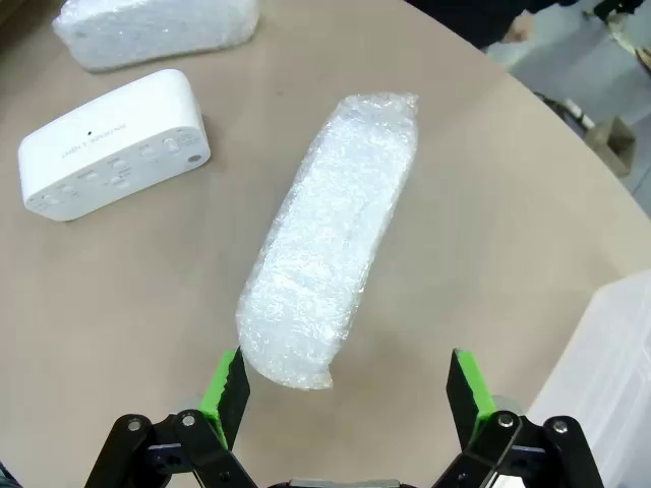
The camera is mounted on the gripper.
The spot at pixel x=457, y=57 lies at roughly 12 in from the camera.
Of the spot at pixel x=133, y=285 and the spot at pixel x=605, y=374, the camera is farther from the spot at pixel x=133, y=285.
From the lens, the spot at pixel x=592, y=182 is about 12 in away.
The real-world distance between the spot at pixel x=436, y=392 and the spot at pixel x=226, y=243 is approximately 7 in.
